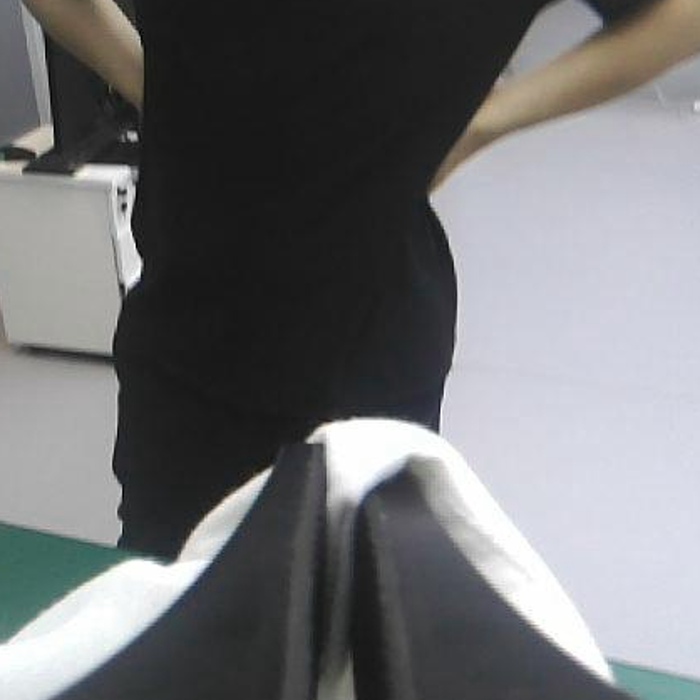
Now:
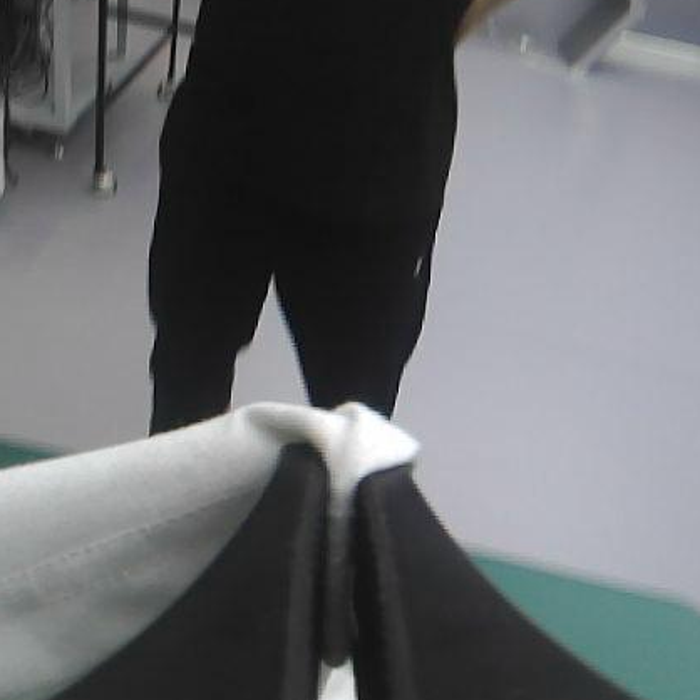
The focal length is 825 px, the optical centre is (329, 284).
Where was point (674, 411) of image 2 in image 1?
out of view
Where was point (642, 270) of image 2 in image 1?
out of view
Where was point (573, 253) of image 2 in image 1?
out of view
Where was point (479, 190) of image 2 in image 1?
[656, 265]
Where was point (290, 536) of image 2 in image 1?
on the gripper
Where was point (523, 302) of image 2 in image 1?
out of view
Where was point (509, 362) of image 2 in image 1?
out of view
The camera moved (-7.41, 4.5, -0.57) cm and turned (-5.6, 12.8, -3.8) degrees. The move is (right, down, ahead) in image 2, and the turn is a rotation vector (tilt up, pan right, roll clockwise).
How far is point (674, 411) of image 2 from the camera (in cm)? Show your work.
Match in image 1: out of view, so can't triangulate
Depth by eye ≈ 217.8 cm
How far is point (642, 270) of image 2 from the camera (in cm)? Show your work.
Match in image 1: out of view, so can't triangulate
Depth by eye ≈ 278.1 cm
